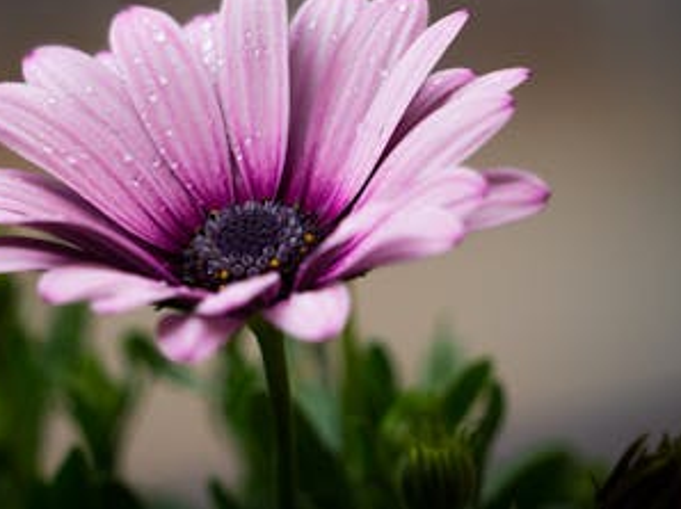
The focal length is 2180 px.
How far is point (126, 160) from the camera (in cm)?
21.2
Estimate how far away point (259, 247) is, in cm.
22.2
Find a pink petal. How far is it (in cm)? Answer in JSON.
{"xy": [257, 71], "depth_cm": 21.3}
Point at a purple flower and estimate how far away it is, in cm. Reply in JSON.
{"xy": [238, 158], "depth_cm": 22.3}
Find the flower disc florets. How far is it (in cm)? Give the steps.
Position in the image: (247, 243)
Edge pixels: (181, 263), (314, 224)
Size in pixels = sqrt((314 - 181)^2 + (263 - 224)^2) = 139 px
True size ≈ 1.4 cm
Depth = focal length * true size / size in pixels = 2180 * 1.4 / 139 = 22.0 cm
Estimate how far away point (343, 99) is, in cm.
21.1
